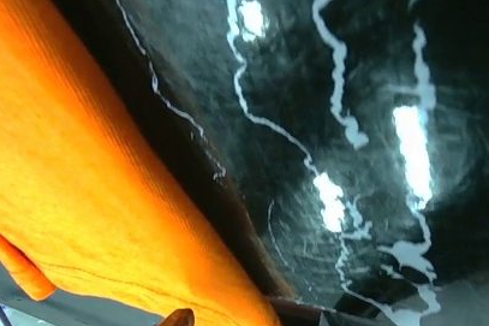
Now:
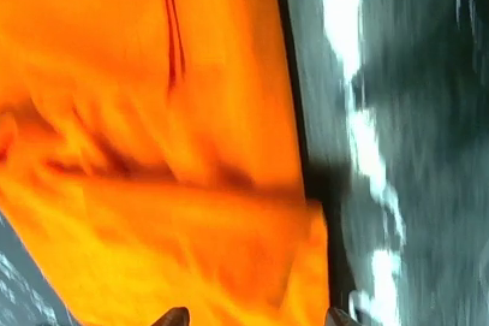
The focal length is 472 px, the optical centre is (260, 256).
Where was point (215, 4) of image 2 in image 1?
out of view
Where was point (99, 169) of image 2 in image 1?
out of view
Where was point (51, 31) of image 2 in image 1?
out of view
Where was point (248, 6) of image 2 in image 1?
out of view
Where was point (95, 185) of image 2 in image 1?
out of view
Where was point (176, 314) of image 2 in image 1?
on the gripper
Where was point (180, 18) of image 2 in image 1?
out of view
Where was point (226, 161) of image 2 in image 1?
out of view
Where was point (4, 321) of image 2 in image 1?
out of view
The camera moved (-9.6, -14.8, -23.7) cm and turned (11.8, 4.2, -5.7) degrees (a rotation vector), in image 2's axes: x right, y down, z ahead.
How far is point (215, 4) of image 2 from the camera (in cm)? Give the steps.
In image 1: out of view, so can't triangulate
Depth by eye: about 14.4 cm
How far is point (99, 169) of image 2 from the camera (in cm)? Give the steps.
In image 1: out of view, so can't triangulate
Depth by eye: about 21.9 cm
